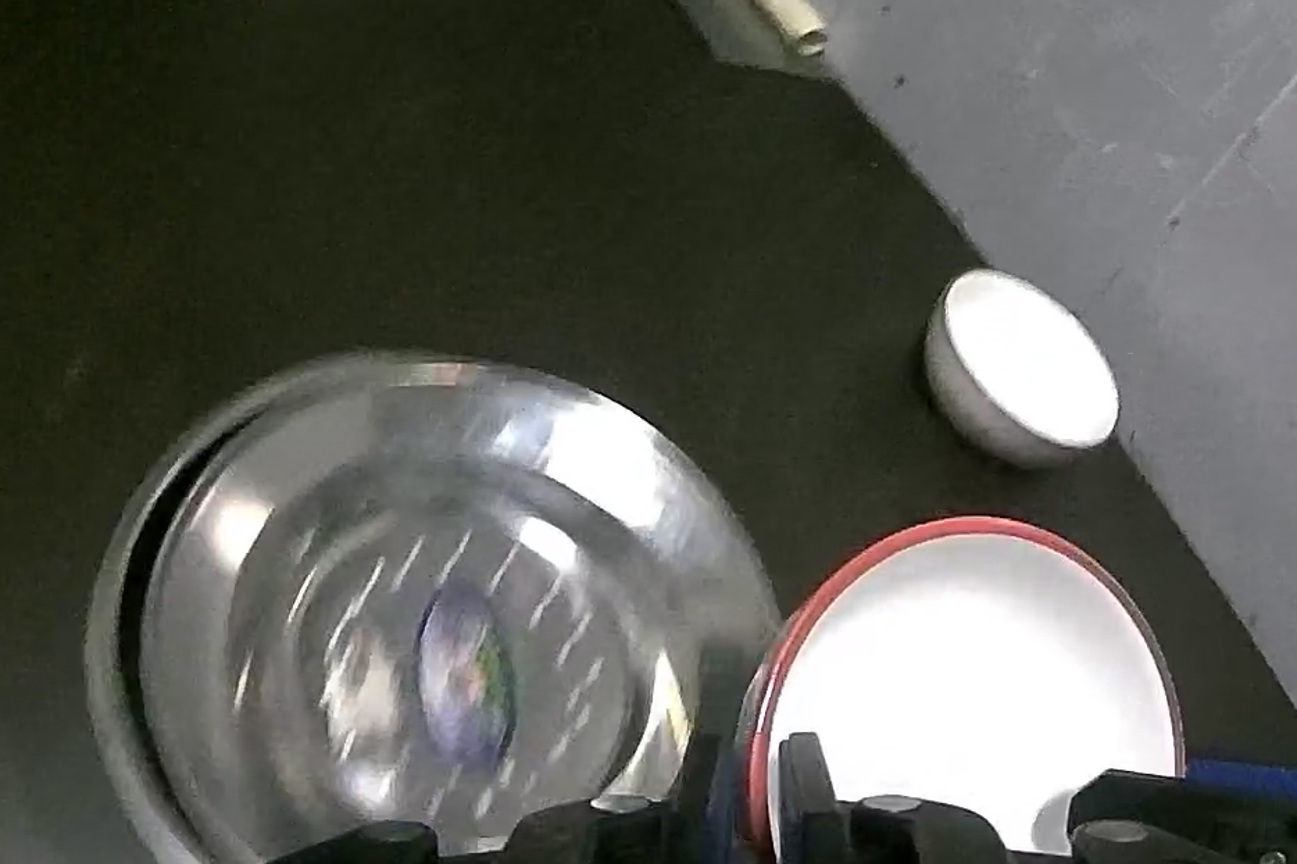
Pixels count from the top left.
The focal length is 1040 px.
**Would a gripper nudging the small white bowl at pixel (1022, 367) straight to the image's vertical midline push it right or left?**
left

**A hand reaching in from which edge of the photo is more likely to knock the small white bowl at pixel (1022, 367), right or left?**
right

